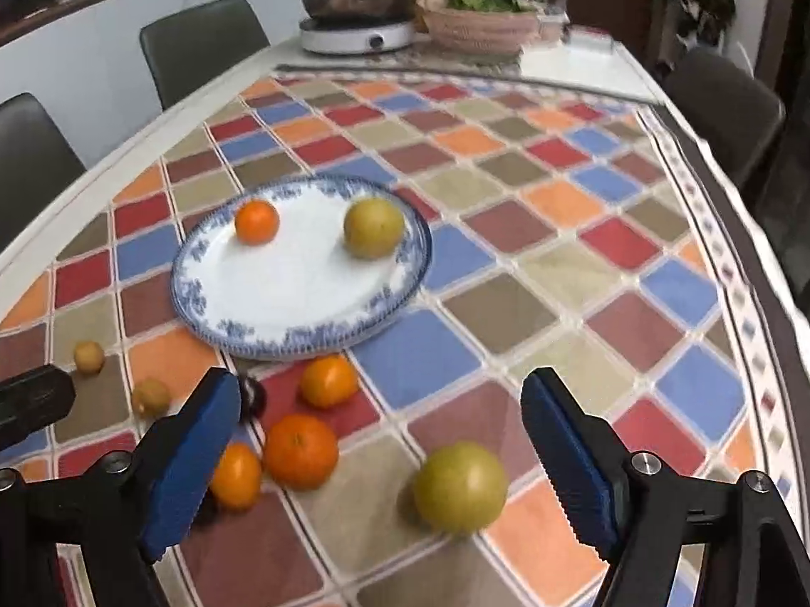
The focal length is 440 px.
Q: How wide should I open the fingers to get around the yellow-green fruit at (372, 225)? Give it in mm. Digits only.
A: 47
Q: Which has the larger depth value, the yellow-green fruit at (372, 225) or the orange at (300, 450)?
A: yellow-green fruit
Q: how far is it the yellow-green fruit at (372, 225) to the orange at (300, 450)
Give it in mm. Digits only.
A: 177
